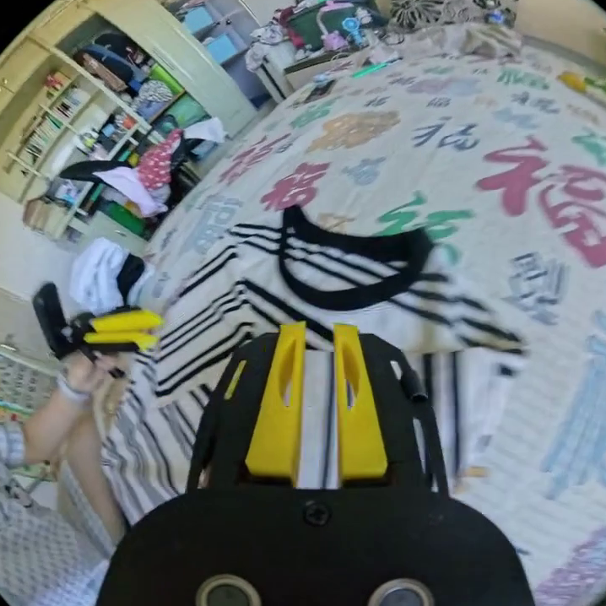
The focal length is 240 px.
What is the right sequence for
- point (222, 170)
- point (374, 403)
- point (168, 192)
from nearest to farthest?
point (374, 403) → point (222, 170) → point (168, 192)

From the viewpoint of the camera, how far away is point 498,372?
0.408 ft

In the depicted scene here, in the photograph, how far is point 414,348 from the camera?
162 mm

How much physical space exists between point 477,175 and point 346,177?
16.5 cm

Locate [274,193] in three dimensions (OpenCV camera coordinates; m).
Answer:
(-0.047, -0.179, 0.369)

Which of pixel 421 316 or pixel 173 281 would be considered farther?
pixel 173 281

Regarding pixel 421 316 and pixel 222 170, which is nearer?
pixel 421 316

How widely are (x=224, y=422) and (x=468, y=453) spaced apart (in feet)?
0.506

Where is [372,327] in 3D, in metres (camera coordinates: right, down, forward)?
(0.056, 0.019, 0.186)

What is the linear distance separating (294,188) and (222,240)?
0.472 ft

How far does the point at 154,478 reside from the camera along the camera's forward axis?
23.5cm

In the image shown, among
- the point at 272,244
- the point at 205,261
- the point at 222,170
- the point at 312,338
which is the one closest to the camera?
the point at 312,338

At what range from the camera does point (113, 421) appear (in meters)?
0.359

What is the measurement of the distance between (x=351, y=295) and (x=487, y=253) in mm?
128

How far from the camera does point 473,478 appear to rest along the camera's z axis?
0.101 metres

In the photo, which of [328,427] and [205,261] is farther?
[205,261]

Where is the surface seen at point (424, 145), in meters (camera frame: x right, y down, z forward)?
(0.160, -0.219, 0.259)

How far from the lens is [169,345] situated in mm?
331

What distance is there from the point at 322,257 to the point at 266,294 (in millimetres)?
74

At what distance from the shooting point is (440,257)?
0.183 meters

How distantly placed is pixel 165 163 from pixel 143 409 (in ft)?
3.784

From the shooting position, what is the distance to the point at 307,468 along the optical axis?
158 mm

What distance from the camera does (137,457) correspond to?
0.273 metres
